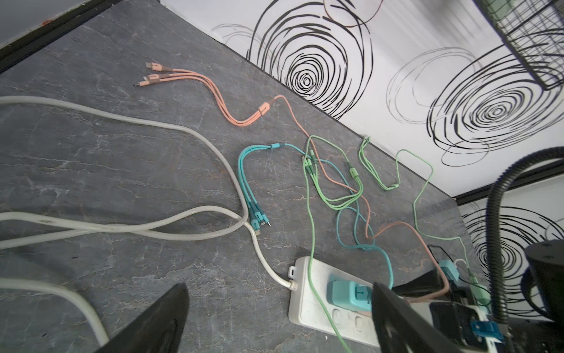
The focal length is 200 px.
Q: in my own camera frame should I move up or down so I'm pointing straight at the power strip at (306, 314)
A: Down.
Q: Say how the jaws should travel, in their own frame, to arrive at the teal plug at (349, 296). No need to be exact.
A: Right: 0.09 meters, down: 0.14 meters and forward: 0.09 meters.
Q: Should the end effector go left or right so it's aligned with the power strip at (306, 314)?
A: Right.
